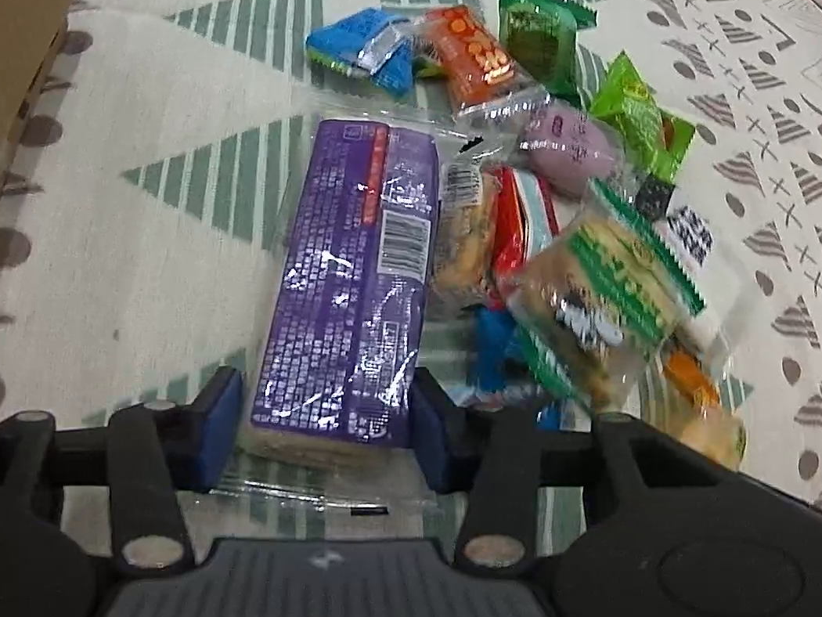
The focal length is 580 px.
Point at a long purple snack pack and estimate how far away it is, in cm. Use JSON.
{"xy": [342, 342], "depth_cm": 13.8}
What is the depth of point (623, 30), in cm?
29.4
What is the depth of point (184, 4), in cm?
23.3
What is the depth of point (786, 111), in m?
0.302
